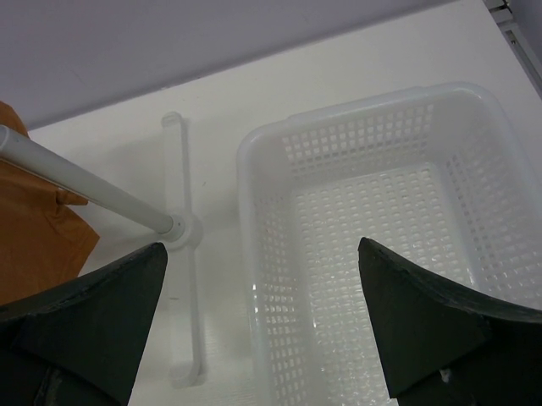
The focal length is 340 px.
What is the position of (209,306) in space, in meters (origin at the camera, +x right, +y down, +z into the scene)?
(-0.078, 0.125, 0.412)

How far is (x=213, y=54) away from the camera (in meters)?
0.52

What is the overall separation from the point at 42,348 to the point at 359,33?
561 millimetres

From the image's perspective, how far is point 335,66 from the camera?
0.50 meters

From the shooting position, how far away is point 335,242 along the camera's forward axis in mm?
404

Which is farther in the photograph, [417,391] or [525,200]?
[525,200]

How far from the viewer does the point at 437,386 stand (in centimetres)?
7.8

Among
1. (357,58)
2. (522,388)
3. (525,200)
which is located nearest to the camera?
(522,388)

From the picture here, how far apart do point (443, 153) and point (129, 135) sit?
459 millimetres

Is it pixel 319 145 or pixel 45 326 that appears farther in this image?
pixel 319 145

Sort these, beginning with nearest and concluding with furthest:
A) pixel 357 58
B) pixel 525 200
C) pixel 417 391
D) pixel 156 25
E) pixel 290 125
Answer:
pixel 417 391 < pixel 525 200 < pixel 290 125 < pixel 156 25 < pixel 357 58

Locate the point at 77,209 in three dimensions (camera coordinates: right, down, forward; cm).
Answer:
(-29.8, 0.6, 50.6)

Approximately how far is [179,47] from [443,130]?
38.3cm

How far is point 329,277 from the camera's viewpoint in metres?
0.39

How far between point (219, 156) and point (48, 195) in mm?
251

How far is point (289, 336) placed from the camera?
329 millimetres

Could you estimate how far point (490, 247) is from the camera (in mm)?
335

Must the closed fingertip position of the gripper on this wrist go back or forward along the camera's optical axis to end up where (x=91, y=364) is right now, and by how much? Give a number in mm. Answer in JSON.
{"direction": "back", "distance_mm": 60}

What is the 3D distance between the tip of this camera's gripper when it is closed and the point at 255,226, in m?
0.18

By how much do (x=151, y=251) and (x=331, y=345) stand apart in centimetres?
29.2

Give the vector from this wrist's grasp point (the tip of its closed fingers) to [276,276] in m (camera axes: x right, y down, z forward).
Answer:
(0.009, 0.053, 0.194)

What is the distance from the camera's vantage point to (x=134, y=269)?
11.6cm

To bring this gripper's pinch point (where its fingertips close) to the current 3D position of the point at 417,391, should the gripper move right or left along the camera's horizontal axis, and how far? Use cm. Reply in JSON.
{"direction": "right", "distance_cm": 4.4}

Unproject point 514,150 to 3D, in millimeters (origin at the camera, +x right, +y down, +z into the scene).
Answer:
(214, -48, 293)

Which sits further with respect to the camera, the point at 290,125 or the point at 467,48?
the point at 467,48

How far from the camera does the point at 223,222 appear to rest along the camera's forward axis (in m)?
0.45

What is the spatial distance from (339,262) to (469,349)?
1.096 ft
